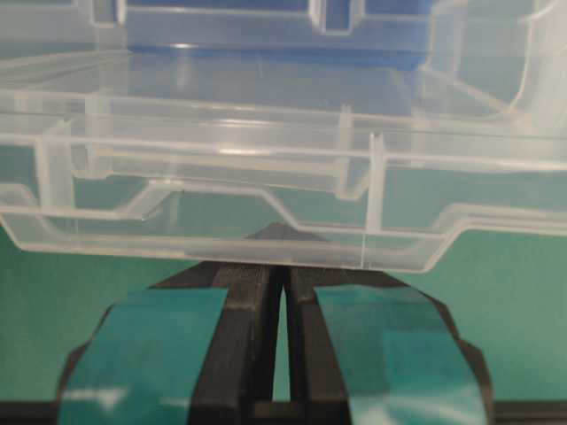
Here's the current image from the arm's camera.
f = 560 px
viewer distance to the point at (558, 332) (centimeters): 33.5
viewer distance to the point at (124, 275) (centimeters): 34.8
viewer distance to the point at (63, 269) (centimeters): 35.1
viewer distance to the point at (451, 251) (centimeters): 32.8
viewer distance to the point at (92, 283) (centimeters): 35.2
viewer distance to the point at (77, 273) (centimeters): 35.0
